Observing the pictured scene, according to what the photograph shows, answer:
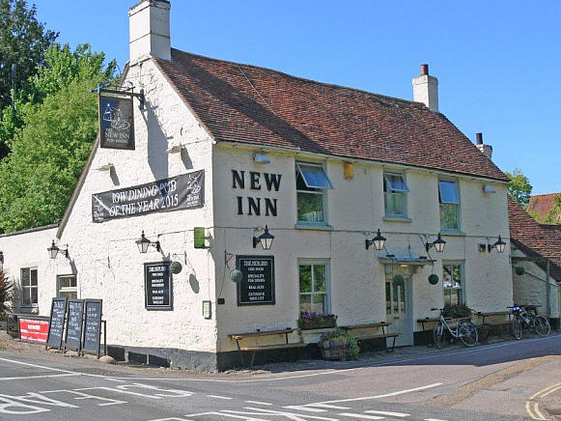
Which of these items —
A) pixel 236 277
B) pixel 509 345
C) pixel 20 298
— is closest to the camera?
pixel 236 277

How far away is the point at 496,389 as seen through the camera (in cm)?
1378

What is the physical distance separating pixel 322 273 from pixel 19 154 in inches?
753

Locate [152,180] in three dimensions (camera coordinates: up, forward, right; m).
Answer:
(0.84, 19.79, -3.53)

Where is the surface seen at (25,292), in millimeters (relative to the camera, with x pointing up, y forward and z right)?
(-3000, 26443, -9373)

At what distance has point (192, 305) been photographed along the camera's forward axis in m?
18.0

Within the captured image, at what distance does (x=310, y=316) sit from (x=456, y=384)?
17.6ft

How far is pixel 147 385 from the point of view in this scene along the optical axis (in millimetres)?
14657

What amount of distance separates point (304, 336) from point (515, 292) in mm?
12239

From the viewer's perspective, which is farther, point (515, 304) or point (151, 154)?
point (515, 304)

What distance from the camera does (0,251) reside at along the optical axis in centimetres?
2790

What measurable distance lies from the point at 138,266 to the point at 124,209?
71.8 inches

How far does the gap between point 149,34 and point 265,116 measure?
3916mm

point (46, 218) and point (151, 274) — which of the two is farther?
point (46, 218)

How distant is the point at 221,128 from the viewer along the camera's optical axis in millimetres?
18154

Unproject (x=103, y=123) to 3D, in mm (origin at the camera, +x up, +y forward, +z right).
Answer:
(2309, 18993, -4669)

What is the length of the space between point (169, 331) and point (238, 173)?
449cm

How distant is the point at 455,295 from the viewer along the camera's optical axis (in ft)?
78.6

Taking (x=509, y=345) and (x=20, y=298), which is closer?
(x=509, y=345)

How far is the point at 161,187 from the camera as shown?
63.3 feet

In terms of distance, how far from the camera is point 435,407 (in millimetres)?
11945

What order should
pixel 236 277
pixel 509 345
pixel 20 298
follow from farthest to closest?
pixel 20 298 → pixel 509 345 → pixel 236 277

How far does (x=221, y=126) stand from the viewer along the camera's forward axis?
59.9 feet
